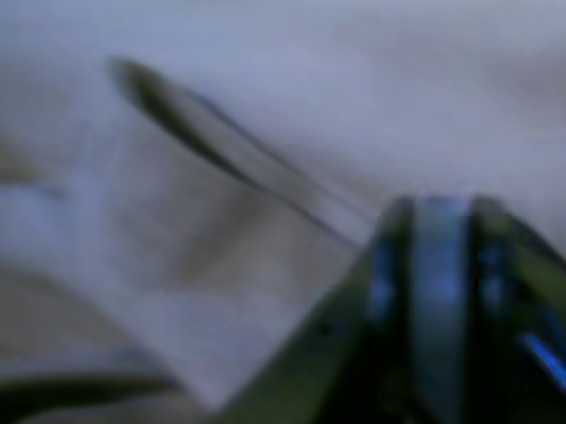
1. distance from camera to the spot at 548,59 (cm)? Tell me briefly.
The spot at 548,59 appears at a camera distance of 12.1 cm.
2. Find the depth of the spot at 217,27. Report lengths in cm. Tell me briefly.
The depth of the spot at 217,27 is 16.1 cm.
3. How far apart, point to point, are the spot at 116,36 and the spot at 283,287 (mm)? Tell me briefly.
As the crow flies, the spot at 116,36 to the spot at 283,287 is 80 mm.
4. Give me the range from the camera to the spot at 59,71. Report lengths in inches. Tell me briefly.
The camera sees the spot at 59,71 at a depth of 7.0 in.
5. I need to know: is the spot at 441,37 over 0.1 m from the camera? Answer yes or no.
Yes.
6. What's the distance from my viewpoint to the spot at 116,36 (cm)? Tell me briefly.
The spot at 116,36 lies at roughly 17.3 cm from the camera.
